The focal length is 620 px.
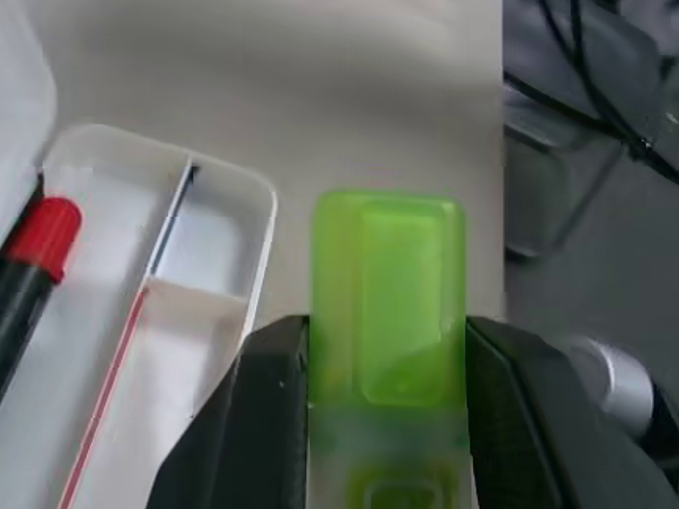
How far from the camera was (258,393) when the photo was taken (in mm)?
72

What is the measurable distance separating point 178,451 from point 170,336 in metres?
0.150

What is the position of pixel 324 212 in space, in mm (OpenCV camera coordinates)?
(-2, -6, 97)

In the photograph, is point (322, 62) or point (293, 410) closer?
point (293, 410)

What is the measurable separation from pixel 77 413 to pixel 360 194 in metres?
0.138

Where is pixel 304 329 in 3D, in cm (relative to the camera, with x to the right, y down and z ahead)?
(-0.5, 1.1, 9.3)

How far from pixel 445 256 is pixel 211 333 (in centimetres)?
13.9

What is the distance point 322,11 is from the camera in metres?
0.347

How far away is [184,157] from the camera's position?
24.0 cm

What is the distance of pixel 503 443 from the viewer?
7.4cm

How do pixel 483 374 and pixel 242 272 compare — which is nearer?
pixel 483 374

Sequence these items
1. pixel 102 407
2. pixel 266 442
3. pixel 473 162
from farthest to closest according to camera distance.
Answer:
pixel 473 162 > pixel 102 407 > pixel 266 442

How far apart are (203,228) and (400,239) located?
15.3cm

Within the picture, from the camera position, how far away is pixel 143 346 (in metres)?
0.205

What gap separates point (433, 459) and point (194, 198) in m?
0.174

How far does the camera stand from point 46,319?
199 millimetres

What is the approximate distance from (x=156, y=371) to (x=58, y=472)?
4.2 centimetres

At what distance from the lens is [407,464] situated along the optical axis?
8.5 cm

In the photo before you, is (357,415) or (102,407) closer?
(357,415)

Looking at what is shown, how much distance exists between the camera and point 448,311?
0.297 feet

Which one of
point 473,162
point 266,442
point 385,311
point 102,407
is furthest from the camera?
point 473,162

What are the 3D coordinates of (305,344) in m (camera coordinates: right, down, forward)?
(-0.005, 0.013, 0.090)

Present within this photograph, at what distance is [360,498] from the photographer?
8.4 cm
